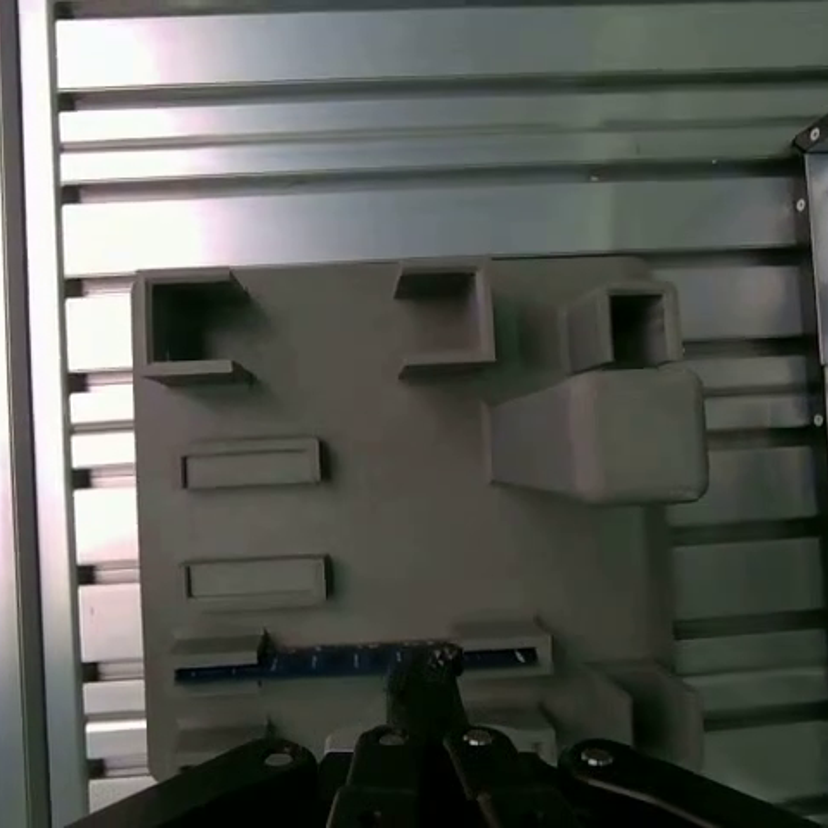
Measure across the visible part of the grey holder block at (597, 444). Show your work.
Physical size ≈ 2.8 cm
Edge pixels: (594, 373), (600, 504)
Size in the image = √((600 - 594)² + (504 - 373)²) = 131 px
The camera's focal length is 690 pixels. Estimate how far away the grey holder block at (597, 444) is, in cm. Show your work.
Distance from the camera = focal length × physical size / size in the image = 690 × 2.8 / 131 = 14.7 cm
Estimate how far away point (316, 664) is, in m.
0.258
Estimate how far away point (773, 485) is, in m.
0.293
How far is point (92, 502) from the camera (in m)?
0.280
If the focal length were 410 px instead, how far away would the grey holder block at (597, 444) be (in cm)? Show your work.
Distance from the camera = focal length × physical size / size in the image = 410 × 2.8 / 131 = 8.8 cm
